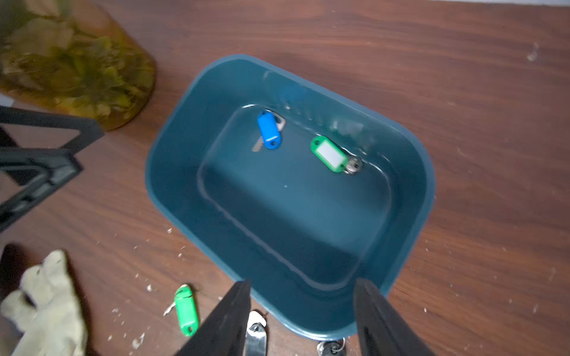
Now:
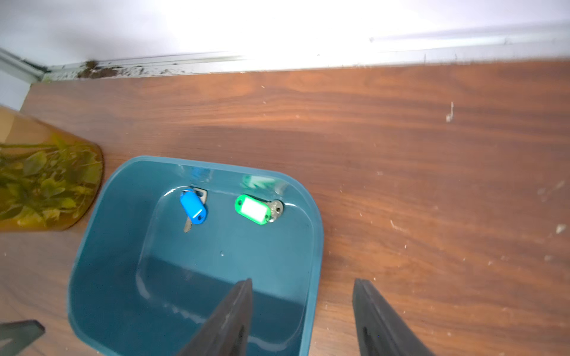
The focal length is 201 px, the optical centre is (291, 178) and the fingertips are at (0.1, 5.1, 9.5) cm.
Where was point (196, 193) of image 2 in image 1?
[275, 118]
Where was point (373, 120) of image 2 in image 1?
[450, 52]
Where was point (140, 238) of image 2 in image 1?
[209, 142]
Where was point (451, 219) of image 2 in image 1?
[519, 150]
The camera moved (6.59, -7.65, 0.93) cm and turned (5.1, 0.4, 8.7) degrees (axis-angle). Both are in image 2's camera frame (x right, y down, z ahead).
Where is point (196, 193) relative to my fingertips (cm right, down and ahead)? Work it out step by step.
In image 1: (275, 118)
Lens distortion: small, but non-square pixels can throw off triangulation
Estimated depth: about 26.1 cm
Right of the camera = (x - centre x) * depth / focal length = (196 - 291) * 26.1 / 201 = -12.3 cm
Down from the camera = (y - centre y) * depth / focal length = (193 - 178) * 26.1 / 201 = 1.9 cm
Offset = (right, down, depth) - fingertips = (-12.3, 1.9, 26.1) - (0.1, 5.1, 9.5) = (-12.4, -3.2, 16.6) cm
Would the fingertips close on that exact spot? no
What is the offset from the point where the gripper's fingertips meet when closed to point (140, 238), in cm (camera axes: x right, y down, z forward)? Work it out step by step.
In image 1: (209, 142)
Lens distortion: small, but non-square pixels can throw off triangulation
Estimated depth: about 25.2 cm
Right of the camera: about -19.1 cm
Down from the camera: about 7.1 cm
Offset = (right, down, depth) - fingertips = (-19.1, 7.1, 25.2) - (0.1, 5.1, 9.5) = (-19.2, 2.0, 15.7) cm
Would the fingertips close on that exact spot? no
